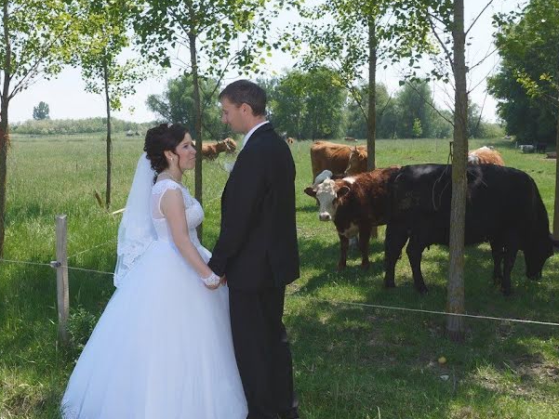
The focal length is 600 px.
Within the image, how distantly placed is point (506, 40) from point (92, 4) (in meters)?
5.27

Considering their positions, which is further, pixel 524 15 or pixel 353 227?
pixel 353 227

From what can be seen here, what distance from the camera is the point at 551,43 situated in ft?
58.6

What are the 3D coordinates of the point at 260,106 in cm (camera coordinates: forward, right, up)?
(424, -13, 74)

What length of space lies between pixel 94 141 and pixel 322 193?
25289mm

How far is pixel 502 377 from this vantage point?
630 centimetres

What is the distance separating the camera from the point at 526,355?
6987 mm

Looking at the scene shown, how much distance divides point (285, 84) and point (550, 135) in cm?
4528

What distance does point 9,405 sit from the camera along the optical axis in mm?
4964

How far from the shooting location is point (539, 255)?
9692 millimetres

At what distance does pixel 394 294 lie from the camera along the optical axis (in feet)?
29.3

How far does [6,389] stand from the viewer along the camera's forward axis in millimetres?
5148

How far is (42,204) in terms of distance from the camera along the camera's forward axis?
13515 mm

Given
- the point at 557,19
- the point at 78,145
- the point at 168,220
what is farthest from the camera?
the point at 78,145

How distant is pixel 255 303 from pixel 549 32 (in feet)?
18.5

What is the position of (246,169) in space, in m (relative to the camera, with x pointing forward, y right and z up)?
(4.14, -0.24, 0.28)

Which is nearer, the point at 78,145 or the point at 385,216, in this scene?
the point at 385,216

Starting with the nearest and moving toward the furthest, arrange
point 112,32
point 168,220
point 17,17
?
1. point 168,220
2. point 17,17
3. point 112,32

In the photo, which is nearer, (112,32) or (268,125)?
(268,125)

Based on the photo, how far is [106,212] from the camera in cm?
1307

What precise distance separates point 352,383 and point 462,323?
2.39 m

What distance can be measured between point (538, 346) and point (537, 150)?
43773 mm

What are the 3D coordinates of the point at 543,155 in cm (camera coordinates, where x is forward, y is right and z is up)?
(4035, 1704, 353)
